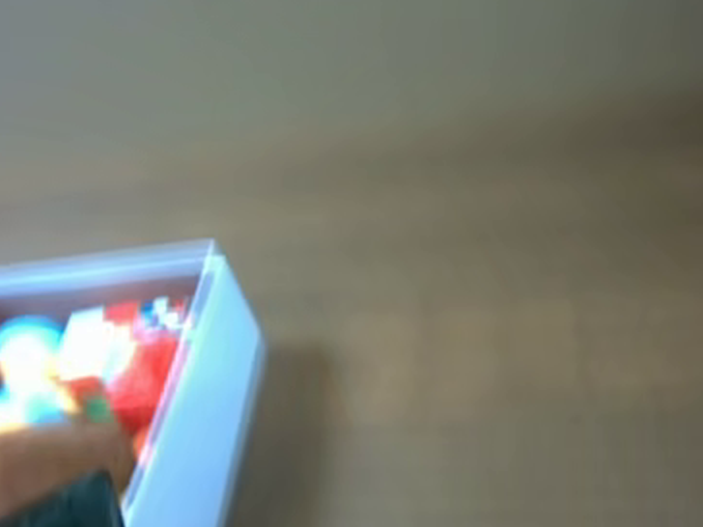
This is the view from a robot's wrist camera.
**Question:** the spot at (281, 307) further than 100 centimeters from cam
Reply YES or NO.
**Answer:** NO

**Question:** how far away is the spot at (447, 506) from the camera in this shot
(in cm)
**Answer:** 34.7 centimeters

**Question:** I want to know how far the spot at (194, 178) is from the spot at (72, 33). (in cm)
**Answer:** 17.9 centimeters

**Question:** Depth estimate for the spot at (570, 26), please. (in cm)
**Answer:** 59.8 centimeters

